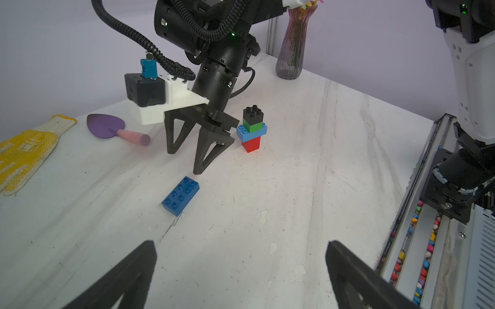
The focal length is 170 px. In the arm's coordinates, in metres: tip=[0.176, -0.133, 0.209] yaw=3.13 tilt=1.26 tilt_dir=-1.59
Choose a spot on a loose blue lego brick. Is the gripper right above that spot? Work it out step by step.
Loose blue lego brick: at (181, 196)
Where the gripper would land: (241, 303)
Offset right in the image ≈ -0.113 m
Offset up in the image ≈ 0.140 m
Image right, in the arm's axes = (cos(yaw), sin(yaw)) = (cos(3.13), sin(3.13)) = (-1.000, 0.012)
Image up, in the arm's axes = (-sin(yaw), cos(yaw)) = (-0.012, -1.000)
Move = offset right × image right + offset up × image up = -0.113 × (-1.000, 0.012) + 0.140 × (-0.012, -1.000) = (0.111, -0.141) m
Target = tip + move = (0.176, -0.133) + (0.111, -0.141) = (0.287, -0.274) m
Distance to move = √(0.111² + (-0.141)²) = 0.179 m
Lined up (within 0.02 m)? 0.179 ≥ 0.02, so no
